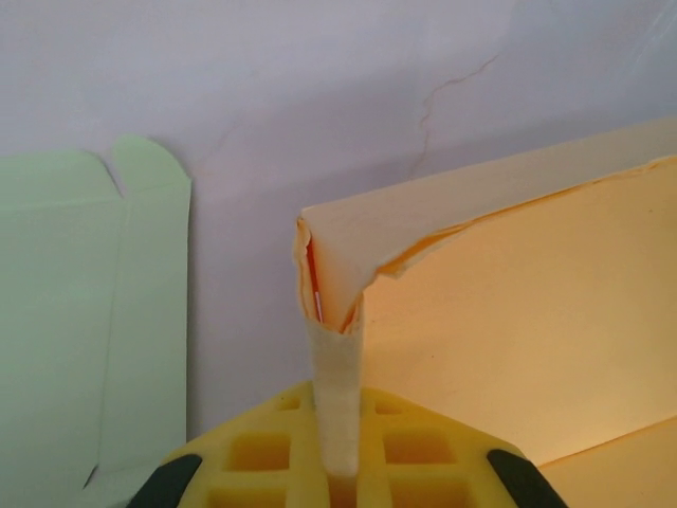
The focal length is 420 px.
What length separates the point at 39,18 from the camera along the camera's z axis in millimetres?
316

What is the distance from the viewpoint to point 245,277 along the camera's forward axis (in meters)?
0.215

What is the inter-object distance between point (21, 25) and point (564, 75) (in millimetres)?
398

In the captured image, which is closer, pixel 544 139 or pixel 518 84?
pixel 544 139

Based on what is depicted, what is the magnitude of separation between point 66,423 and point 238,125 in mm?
186

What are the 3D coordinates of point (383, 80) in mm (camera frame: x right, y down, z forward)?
(30, -116, 280)

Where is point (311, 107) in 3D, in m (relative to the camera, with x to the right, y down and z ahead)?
(-0.018, -0.095, 0.270)

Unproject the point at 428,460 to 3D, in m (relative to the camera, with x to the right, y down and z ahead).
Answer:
(0.016, 0.036, 0.072)

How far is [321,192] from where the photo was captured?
239 millimetres

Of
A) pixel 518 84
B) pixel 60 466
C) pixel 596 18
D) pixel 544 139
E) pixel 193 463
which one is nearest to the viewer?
pixel 193 463

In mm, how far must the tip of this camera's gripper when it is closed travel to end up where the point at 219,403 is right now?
113

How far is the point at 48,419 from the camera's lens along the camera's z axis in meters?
0.184

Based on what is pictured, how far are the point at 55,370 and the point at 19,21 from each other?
28.3cm

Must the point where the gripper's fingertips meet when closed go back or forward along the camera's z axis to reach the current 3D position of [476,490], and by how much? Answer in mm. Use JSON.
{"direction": "back", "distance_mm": 38}

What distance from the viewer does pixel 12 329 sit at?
0.204 metres

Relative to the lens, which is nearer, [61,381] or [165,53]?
[61,381]

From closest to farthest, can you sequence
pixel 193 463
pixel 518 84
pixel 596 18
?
pixel 193 463, pixel 518 84, pixel 596 18

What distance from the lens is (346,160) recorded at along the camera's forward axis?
24.9cm

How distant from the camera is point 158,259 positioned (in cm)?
22.1

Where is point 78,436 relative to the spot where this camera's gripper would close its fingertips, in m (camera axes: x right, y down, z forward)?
(-0.116, 0.046, 0.088)

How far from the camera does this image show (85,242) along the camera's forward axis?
22.6cm

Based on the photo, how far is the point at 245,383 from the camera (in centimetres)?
19.1

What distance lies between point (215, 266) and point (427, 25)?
235 mm

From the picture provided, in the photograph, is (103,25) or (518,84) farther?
(103,25)

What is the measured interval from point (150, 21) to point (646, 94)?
355 millimetres

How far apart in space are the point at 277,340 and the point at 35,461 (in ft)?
0.373

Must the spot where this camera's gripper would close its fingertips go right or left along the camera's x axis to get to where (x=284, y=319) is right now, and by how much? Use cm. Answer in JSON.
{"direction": "left", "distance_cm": 2.9}
